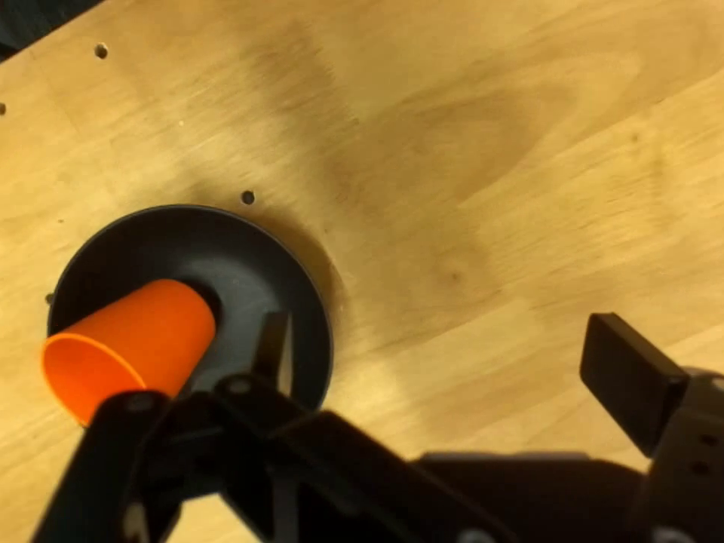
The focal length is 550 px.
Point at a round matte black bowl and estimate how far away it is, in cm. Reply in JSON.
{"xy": [193, 243], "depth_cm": 36.4}
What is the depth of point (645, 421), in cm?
13.0
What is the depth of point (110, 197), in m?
0.38
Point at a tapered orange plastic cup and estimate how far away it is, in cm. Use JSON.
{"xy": [133, 348], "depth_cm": 29.3}
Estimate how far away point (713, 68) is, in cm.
34.5
